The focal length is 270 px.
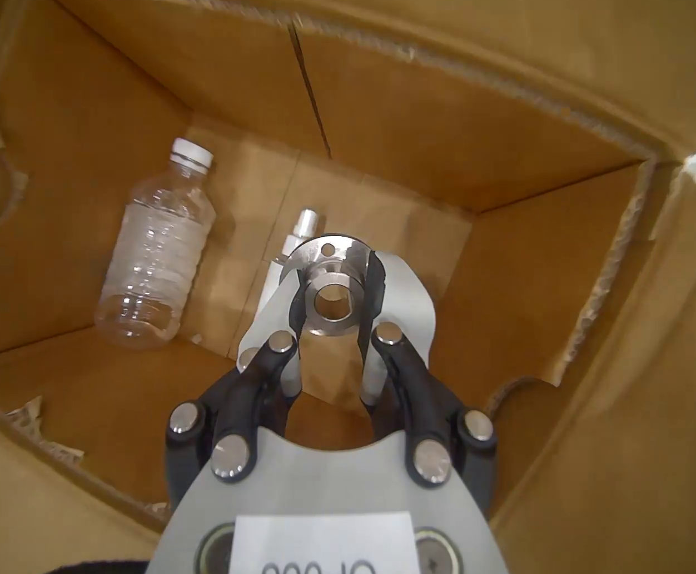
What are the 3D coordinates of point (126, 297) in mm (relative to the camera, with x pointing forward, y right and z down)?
(210, -186, 9)

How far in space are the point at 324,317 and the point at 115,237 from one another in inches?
8.45

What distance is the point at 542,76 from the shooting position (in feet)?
0.25

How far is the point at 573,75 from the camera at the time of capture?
75 millimetres

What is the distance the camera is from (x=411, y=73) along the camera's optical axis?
95 mm

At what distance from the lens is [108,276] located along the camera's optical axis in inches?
8.24

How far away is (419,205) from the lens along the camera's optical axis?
23.9 centimetres

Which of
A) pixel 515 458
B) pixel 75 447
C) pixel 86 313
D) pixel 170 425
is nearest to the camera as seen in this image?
pixel 170 425

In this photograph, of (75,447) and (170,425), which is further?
(75,447)

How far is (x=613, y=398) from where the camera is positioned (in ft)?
0.30

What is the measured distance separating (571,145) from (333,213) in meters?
0.18

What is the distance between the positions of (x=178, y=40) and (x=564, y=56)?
171 millimetres

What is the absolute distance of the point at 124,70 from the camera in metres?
0.16

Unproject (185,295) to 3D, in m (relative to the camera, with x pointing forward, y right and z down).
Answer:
(0.248, -0.157, 0.008)

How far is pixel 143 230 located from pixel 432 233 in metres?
0.24

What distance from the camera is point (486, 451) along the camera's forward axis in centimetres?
6.5

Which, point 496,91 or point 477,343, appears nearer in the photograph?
point 496,91

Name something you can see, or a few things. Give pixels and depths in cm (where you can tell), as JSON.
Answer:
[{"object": "clear plastic bottle", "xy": [153, 258]}, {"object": "round metal fitting", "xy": [348, 254], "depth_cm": 13.6}]
